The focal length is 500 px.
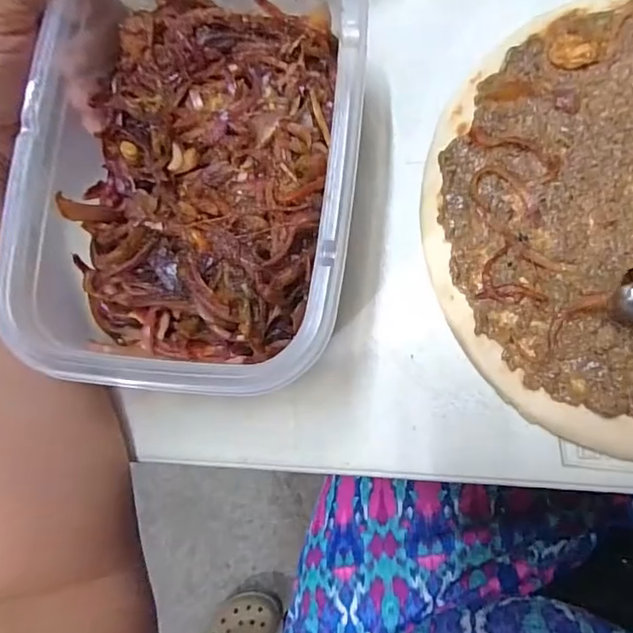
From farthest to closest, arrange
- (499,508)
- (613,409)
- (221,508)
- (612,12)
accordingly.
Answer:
(221,508) → (499,508) → (612,12) → (613,409)

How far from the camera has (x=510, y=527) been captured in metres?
0.36

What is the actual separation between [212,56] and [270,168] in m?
0.08

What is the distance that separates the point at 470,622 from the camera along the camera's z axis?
0.31 metres

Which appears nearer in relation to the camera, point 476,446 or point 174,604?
point 476,446

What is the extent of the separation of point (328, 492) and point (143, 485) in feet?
2.22

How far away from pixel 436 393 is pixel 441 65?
0.587 feet

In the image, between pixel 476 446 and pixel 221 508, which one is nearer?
pixel 476 446

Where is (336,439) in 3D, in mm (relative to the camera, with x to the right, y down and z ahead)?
(11, 61, 247)

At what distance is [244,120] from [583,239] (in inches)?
6.75

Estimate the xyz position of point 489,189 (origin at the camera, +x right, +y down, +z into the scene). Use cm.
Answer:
(8.8, -6.3, 24.0)

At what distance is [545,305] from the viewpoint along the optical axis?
22.8cm

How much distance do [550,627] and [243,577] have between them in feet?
2.57

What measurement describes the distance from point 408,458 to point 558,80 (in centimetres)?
20.7

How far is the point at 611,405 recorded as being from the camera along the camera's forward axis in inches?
8.38

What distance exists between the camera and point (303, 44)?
0.828 feet

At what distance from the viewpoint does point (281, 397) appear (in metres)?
0.26

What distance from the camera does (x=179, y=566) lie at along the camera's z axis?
3.300ft

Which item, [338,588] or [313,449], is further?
[338,588]

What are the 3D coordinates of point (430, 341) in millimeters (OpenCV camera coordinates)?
(58, 13, 245)

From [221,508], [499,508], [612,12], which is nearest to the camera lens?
[612,12]

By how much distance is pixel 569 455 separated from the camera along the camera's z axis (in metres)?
0.22

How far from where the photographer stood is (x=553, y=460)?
0.739 feet
